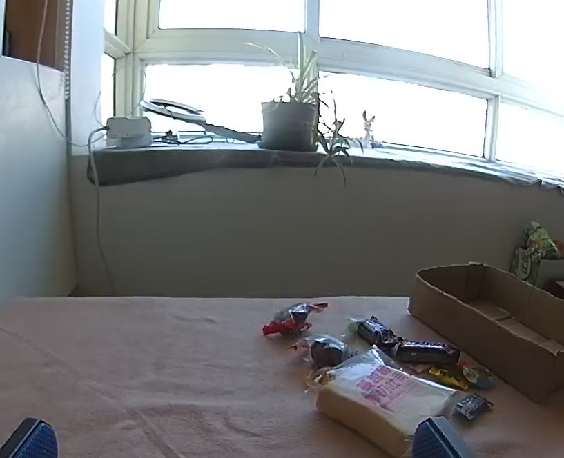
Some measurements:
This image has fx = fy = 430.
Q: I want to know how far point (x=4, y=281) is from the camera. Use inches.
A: Around 23in.
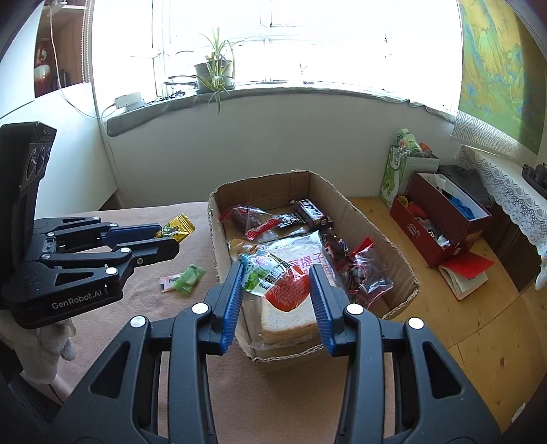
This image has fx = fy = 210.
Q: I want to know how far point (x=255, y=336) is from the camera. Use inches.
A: Around 7in.
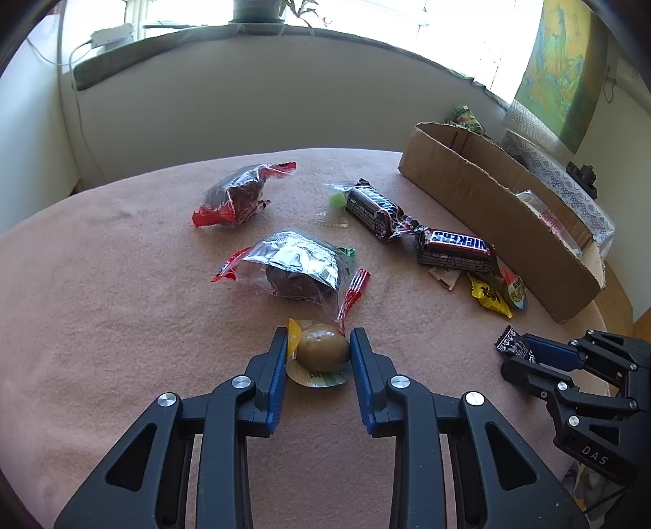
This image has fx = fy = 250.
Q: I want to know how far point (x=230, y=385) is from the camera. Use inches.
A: Around 3in.
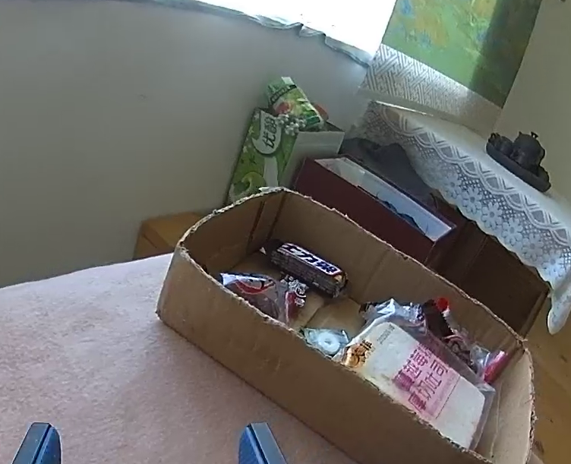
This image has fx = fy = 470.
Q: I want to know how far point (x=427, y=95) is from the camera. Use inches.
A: Around 57in.
